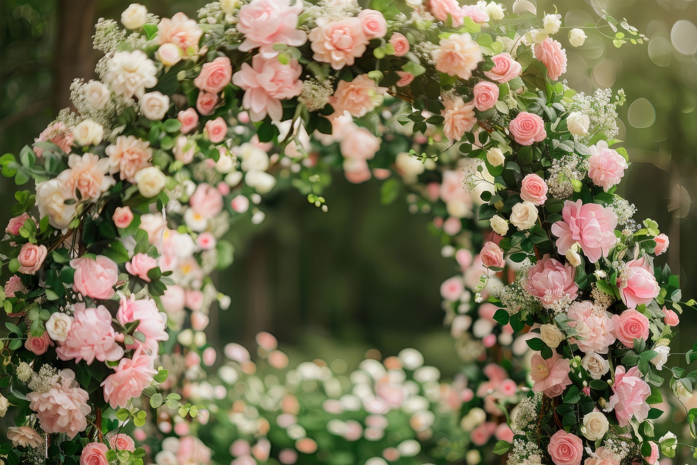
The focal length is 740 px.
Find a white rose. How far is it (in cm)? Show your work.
Pixel: (54, 203)
Edges: (44, 181), (65, 227)
Apparent size = √((65 - 44)² + (227 - 181)²) = 51 px
Physical size ≈ 8.5 cm
Distance = focal length × physical size / apparent size = 740 × 8.5 / 51 = 123.3 cm
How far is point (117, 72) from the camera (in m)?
1.242
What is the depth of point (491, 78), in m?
1.262
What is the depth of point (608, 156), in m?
1.239
